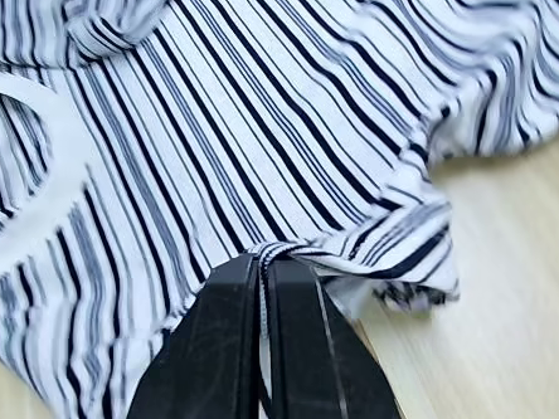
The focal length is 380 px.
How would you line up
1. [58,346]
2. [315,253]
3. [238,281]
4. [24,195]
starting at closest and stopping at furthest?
1. [238,281]
2. [315,253]
3. [58,346]
4. [24,195]

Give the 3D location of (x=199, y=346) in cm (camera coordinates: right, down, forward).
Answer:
(-1.3, 2.2, 6.0)

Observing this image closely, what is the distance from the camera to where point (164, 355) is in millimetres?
60

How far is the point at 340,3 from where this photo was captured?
20.9 cm

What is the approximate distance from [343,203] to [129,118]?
128mm

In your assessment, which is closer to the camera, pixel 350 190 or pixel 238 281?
pixel 238 281

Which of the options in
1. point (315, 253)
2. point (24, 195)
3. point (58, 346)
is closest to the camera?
point (315, 253)

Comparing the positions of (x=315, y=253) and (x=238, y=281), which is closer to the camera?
(x=238, y=281)

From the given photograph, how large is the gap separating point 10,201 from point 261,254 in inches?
7.09

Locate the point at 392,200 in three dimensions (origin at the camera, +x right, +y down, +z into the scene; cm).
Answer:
(4.4, -0.3, 15.2)

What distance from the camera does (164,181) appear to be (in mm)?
187

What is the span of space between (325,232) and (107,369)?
0.340 ft

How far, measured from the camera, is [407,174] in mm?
157

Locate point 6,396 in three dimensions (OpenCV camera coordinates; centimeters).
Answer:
(-13.0, 8.9, 17.2)

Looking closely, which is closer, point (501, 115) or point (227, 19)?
point (501, 115)

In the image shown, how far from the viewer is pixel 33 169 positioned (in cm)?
21.4

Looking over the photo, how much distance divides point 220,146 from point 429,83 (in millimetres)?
99

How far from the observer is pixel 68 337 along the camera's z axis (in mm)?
157

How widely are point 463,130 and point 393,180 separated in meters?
0.036

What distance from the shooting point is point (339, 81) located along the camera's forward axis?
189mm

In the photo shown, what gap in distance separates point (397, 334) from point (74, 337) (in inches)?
5.27

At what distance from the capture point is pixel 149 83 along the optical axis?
0.220 metres

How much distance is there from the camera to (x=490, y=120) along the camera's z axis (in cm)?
16.2
